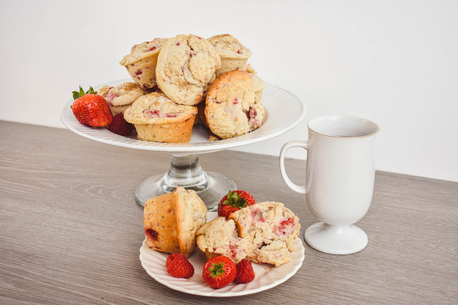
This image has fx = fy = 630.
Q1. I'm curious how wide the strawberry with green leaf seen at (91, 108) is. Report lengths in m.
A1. 0.037

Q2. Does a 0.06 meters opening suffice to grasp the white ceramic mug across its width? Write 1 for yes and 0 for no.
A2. 0

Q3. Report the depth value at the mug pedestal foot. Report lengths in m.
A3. 0.652

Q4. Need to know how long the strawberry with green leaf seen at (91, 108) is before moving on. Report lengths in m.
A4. 0.054

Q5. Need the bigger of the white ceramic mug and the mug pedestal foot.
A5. white ceramic mug

